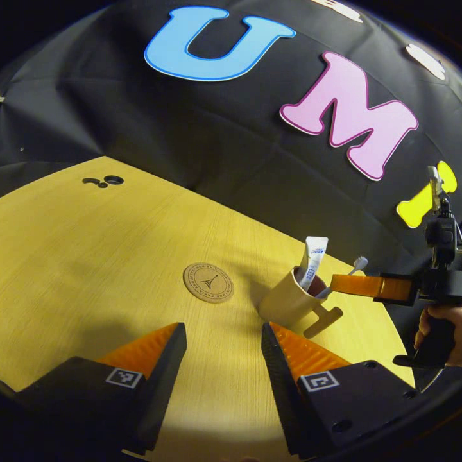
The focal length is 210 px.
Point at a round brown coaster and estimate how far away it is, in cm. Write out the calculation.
Position in the image: (208, 282)
Edges: (183, 270), (232, 295)
Size in the image = √((232 − 183)² + (295 − 270)²) = 55 px
Real size ≈ 9.2 cm
Distance from the camera = focal length × real size ÷ size in the image = 210 × 9.2 ÷ 55 = 35.1 cm
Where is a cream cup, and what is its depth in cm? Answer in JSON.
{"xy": [290, 301], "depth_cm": 27.2}
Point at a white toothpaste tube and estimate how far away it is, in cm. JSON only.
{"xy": [314, 253], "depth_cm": 29.8}
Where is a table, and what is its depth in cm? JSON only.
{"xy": [62, 256], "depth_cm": 22.2}
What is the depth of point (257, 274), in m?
0.40
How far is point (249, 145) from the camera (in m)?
0.47
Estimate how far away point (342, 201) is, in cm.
53.4
